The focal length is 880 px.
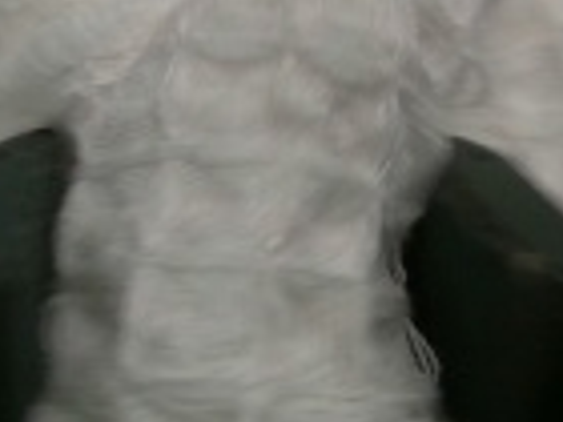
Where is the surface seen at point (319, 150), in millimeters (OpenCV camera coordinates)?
(3, -6, 88)

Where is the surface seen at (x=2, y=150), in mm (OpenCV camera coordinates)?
(-31, -7, 92)

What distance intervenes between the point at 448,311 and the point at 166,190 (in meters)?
0.029

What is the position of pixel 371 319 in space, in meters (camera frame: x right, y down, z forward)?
(0.008, 0.010, 0.084)

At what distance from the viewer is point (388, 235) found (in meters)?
0.090

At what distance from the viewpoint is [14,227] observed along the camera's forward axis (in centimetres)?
7.9

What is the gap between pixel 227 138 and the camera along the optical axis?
88 millimetres

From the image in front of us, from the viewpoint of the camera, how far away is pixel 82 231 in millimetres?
91

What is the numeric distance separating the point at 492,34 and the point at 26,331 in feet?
0.265

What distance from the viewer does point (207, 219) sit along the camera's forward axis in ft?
0.280

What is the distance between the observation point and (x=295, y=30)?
0.090m

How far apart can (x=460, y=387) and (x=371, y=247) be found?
1.5cm

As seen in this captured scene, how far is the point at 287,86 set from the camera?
89mm

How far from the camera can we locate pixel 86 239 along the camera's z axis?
9.0 cm

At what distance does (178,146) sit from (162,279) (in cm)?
1.4

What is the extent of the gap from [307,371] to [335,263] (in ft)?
0.035

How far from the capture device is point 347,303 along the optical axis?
8.3 cm

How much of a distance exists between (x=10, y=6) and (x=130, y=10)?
17 millimetres
